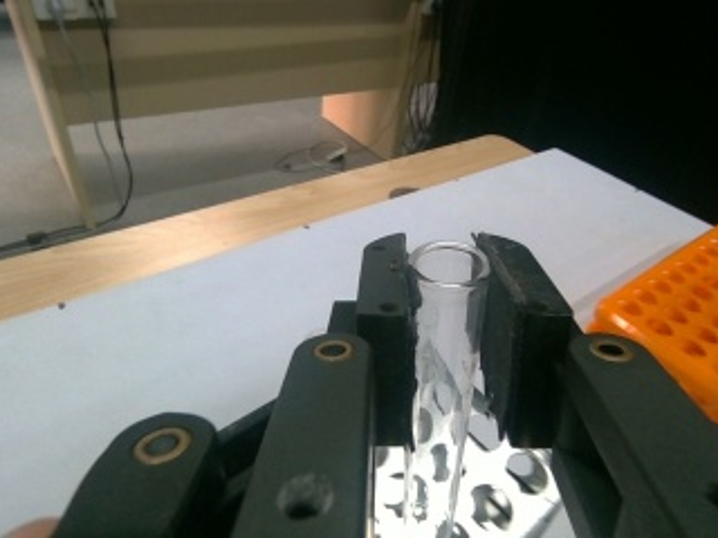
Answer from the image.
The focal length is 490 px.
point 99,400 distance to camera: 29 cm
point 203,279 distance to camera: 39 cm
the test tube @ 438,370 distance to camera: 10 cm
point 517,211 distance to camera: 51 cm
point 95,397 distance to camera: 30 cm
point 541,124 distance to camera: 138 cm
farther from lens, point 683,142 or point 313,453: point 683,142
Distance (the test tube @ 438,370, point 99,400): 27 cm
